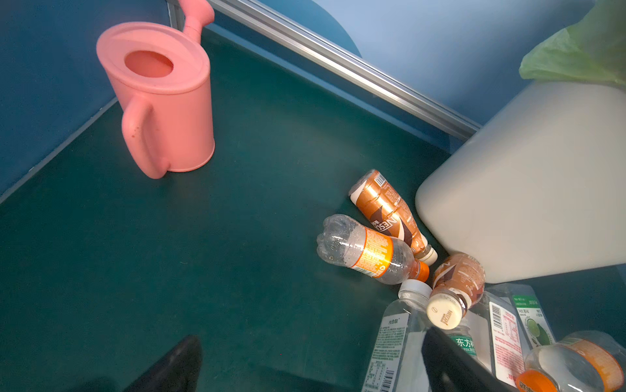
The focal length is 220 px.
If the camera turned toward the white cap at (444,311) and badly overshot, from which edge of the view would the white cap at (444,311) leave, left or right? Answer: left
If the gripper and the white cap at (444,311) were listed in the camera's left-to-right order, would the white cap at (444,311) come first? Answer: no
